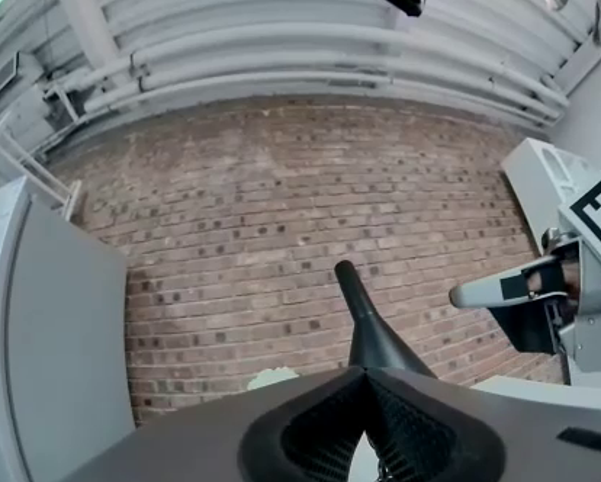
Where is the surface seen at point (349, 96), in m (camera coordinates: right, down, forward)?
(0.275, -0.969, 1.314)

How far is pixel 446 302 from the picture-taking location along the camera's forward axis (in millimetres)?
779

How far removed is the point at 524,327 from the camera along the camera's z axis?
0.133 meters

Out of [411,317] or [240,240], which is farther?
[240,240]

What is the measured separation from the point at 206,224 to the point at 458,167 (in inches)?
54.61

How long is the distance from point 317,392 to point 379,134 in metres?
1.365

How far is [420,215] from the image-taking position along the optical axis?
0.950 metres

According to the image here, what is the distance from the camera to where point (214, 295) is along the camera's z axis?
0.859 metres

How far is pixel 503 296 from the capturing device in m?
0.135

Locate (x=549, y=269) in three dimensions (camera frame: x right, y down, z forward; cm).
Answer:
(20.4, 1.9, 10.7)

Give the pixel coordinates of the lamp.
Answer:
(369, 323)

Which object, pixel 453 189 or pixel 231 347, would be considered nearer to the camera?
pixel 231 347

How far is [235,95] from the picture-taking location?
4.278 feet

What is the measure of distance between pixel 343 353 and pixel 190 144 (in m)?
1.285

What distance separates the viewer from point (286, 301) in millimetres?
834

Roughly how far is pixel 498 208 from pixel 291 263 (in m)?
1.224

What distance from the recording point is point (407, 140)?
1.151 m

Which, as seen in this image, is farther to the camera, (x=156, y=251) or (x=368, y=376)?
(x=156, y=251)
